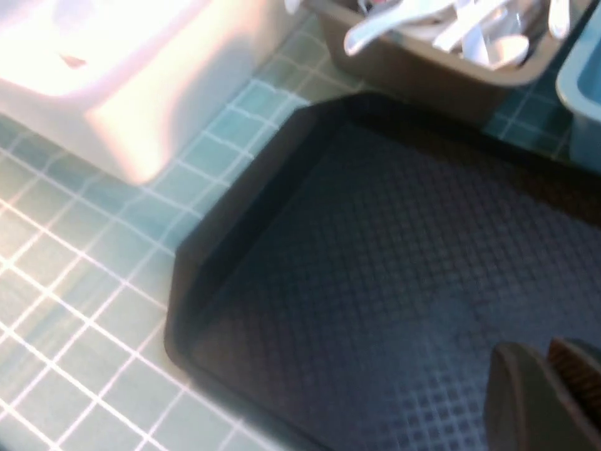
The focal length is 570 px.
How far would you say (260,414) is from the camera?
387 millimetres

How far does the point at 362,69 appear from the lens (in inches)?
21.15

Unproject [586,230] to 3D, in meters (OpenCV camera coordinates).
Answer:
(0.228, 0.004, 0.443)

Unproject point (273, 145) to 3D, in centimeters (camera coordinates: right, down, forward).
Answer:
(-2.3, -6.8, 48.5)

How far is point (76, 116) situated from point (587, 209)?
394 millimetres

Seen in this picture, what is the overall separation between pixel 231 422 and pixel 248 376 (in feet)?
0.107

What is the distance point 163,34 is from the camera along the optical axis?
411mm

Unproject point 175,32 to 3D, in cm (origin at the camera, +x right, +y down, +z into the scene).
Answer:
(-9.0, -14.0, 42.1)

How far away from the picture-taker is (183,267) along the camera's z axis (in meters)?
0.428

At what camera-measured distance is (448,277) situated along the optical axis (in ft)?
1.415

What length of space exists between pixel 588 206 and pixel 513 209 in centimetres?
6.1

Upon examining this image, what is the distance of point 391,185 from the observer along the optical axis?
1.586ft

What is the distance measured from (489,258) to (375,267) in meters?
0.090

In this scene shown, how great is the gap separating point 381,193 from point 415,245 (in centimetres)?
5.7

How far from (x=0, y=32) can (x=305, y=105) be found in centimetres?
33.9

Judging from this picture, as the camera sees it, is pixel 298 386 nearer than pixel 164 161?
Yes

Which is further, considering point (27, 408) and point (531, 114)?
point (531, 114)

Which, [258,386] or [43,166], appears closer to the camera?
[258,386]

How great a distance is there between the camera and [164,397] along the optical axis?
1.315ft

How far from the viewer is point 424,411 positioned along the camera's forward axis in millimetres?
378

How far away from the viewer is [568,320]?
40.4 centimetres
